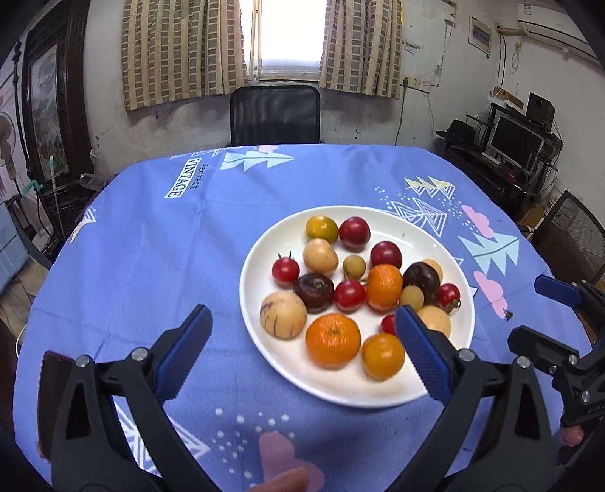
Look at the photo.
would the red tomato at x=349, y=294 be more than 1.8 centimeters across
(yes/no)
yes
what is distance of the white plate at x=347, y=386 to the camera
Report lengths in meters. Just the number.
0.162
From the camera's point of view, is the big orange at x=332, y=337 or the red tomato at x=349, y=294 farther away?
red tomato
